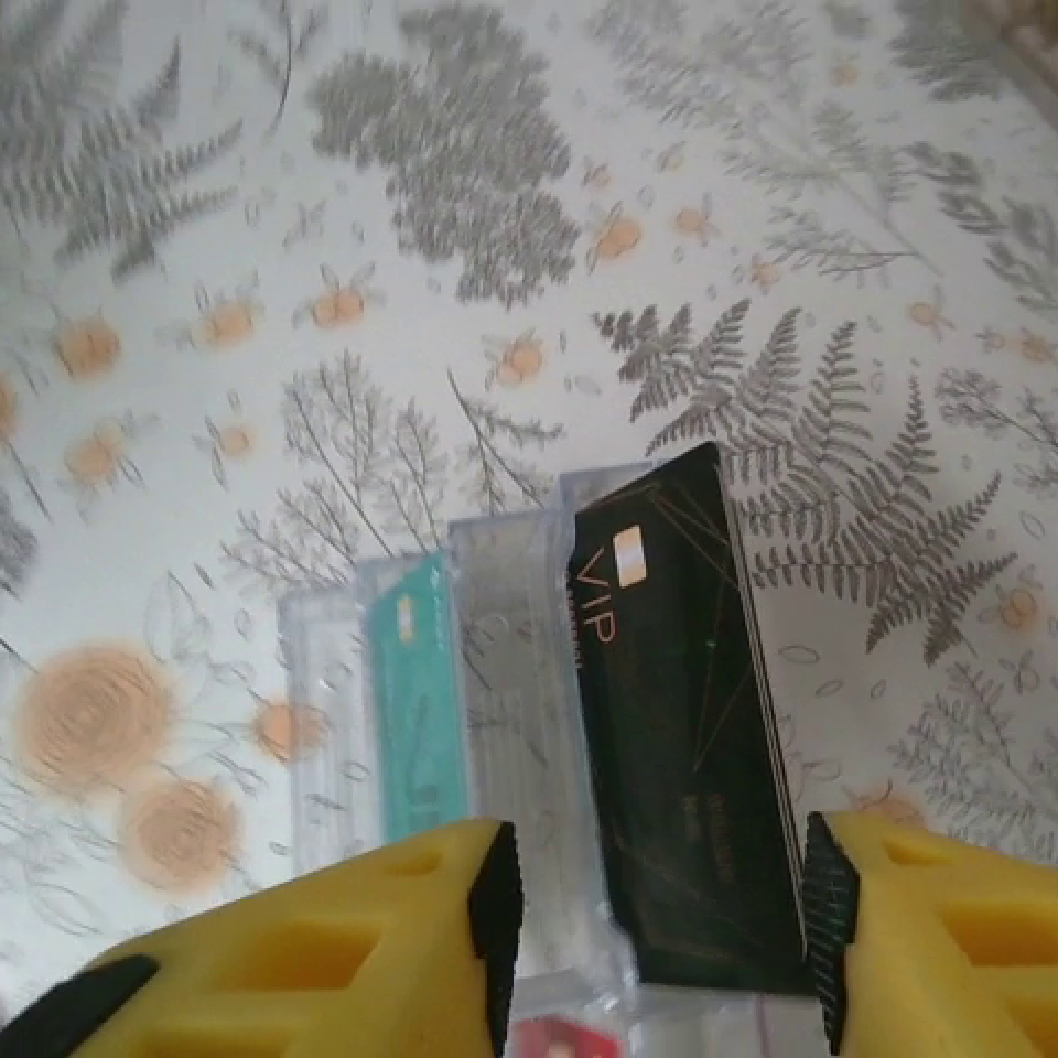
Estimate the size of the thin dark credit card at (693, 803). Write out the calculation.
Physical span ≈ 9.4 cm
Endpoints: (645, 474), (720, 989)
Span in the image = √((720 - 645)² + (989 - 474)²) = 520 px
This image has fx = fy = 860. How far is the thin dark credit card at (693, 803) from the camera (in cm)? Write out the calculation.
Distance = focal length · physical span / span in the image = 860 · 9.4 / 520 = 15.5 cm
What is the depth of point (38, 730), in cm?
23.6
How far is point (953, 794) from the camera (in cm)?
25.5
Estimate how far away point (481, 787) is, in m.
0.17
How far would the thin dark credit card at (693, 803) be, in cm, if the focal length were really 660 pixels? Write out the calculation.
Distance = focal length · physical span / span in the image = 660 · 9.4 / 520 = 11.9 cm
